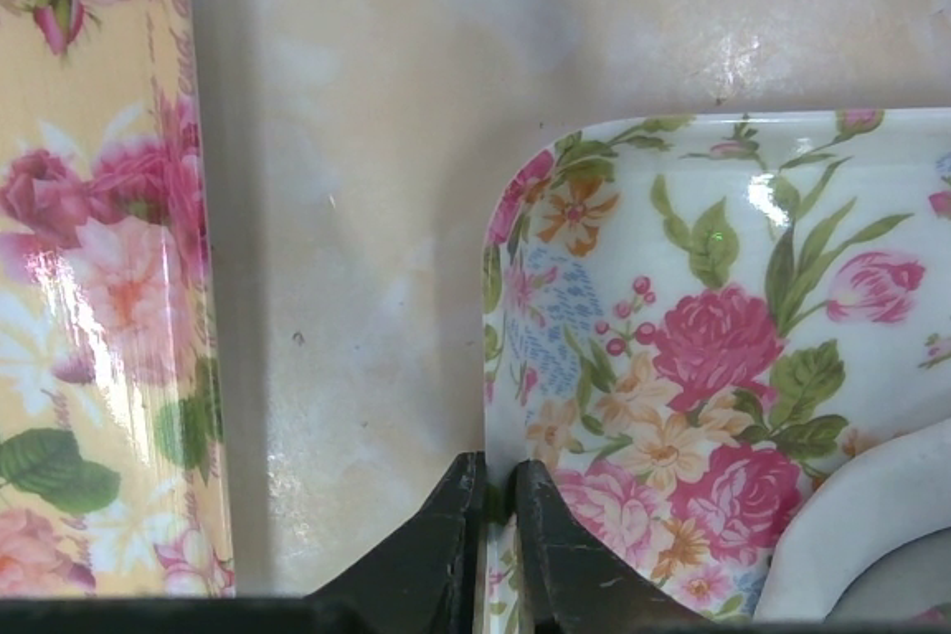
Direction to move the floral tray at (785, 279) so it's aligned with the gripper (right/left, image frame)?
Left.
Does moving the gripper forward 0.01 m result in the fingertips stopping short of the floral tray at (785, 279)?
Yes.
